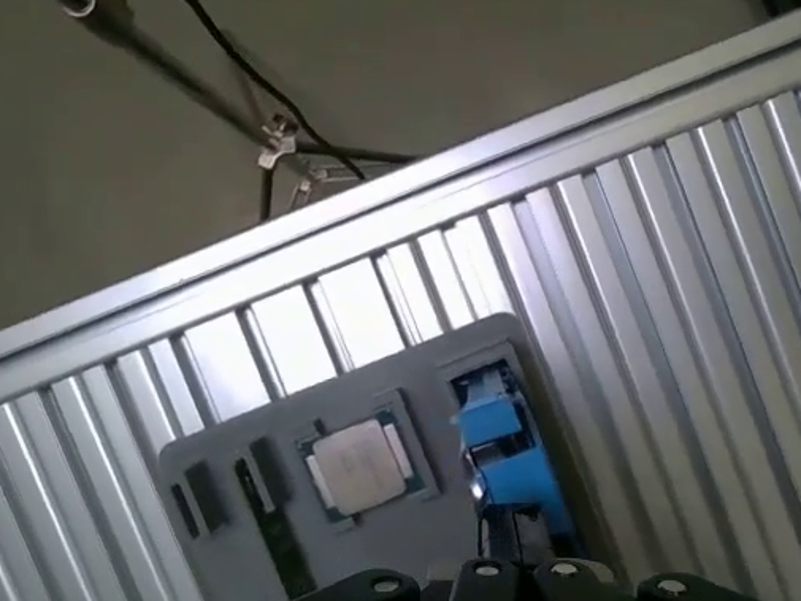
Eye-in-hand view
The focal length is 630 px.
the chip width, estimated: 49 mm
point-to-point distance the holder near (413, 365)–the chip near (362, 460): 55 mm
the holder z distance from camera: 327 mm
